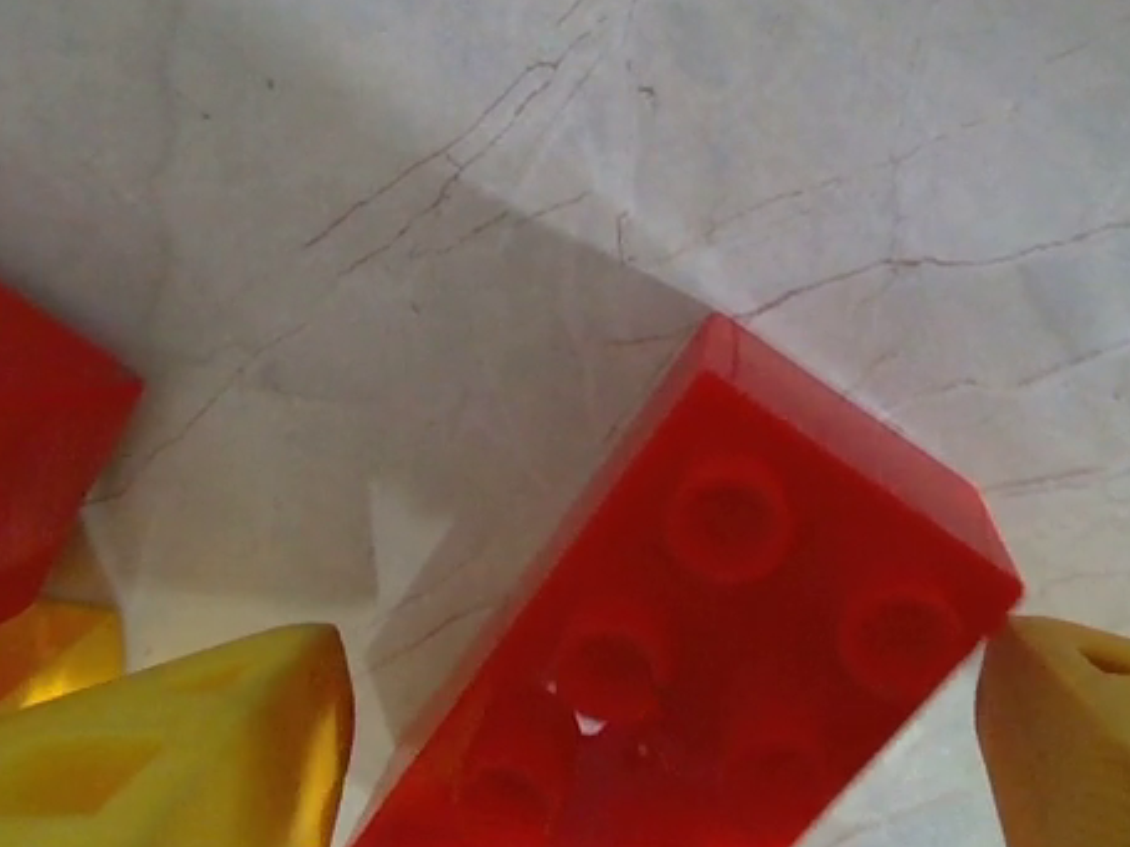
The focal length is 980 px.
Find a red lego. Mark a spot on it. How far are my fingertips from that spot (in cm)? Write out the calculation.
Where the fingertips would meet: at (662, 674), depth ≈ 9.3 cm
Red lego: at (776, 575), depth ≈ 7.5 cm
Forward = object depth − fingertip depth = 7.5 − 9.3 = -1.8 cm
Right of the fingertips ≈ 0.9 cm
Down from the fingertips ≈ -1.4 cm
Distance = √(forward² + right² + down²) = √((-1.8)² + 0.9² + (-1.4)²) = 2.5 cm
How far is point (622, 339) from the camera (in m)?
0.10
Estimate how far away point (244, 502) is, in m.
0.10
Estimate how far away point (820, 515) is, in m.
0.07
